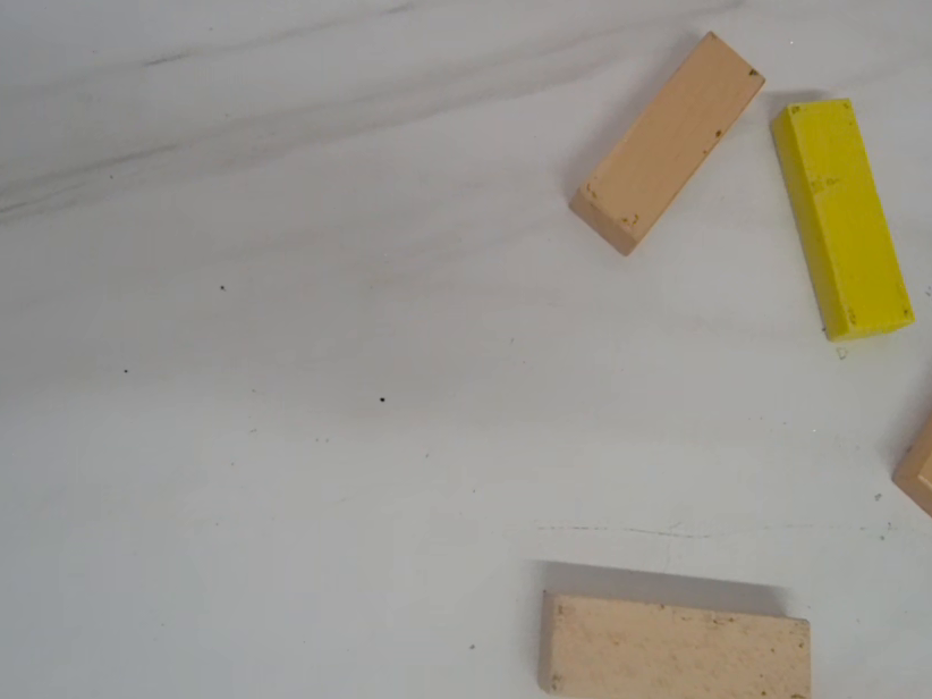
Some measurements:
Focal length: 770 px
Would you mind estimating how wide the yellow block at pixel x=854, y=267 is? In meters, please. No need to be exact. Just the number.
0.03
which one is more distant the yellow block at pixel x=854, y=267 or the broad beige block at pixel x=619, y=649
yellow block
Roughly how long would you say the yellow block at pixel x=854, y=267 is? In meters, please. No need to be exact. Just the number.
0.09
